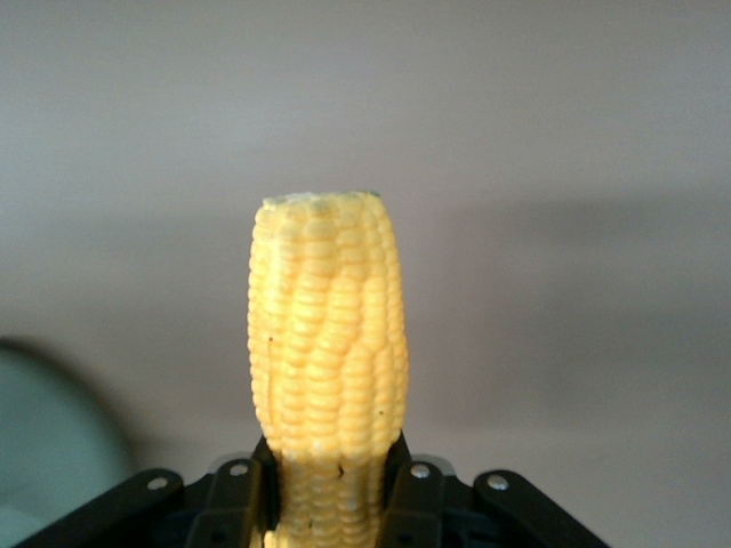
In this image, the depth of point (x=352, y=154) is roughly 29.8 centimetres.
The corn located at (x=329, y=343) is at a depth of 11.4 centimetres.
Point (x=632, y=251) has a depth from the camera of 28.2 centimetres.
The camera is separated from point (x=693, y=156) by 26.3 centimetres.
